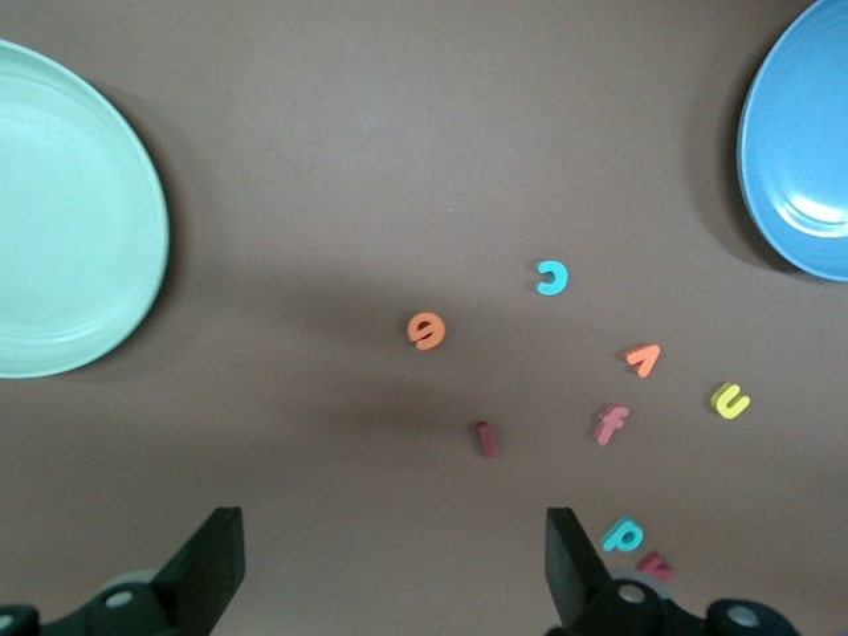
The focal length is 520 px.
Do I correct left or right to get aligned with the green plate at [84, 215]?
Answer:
left
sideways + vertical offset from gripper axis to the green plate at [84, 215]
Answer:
left 0.21m, then up 0.12m
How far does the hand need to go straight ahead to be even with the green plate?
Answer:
roughly 0.17m
